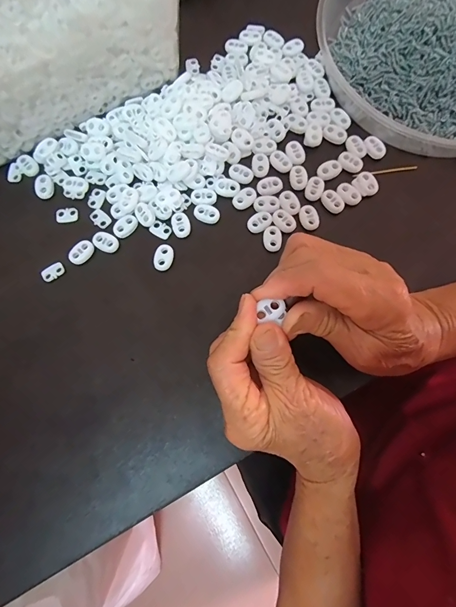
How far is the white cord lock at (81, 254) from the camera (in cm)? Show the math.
Opposite edges: (91, 242), (71, 262)
Actual span ~ 2.4 cm
Span in pixels = sqrt((91 - 71)**2 + (262 - 242)**2) = 28 px
Focal length ~ 350 px
Depth = focal length * actual span / span in pixels = 350 * 2.4 / 28 = 30.0 cm
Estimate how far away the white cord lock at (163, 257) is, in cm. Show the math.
Opposite edges: (163, 244), (163, 271)
Actual span ~ 2.3 cm
Span in pixels = 271 - 244 = 27 px
Depth = focal length * actual span / span in pixels = 350 * 2.3 / 27 = 29.8 cm
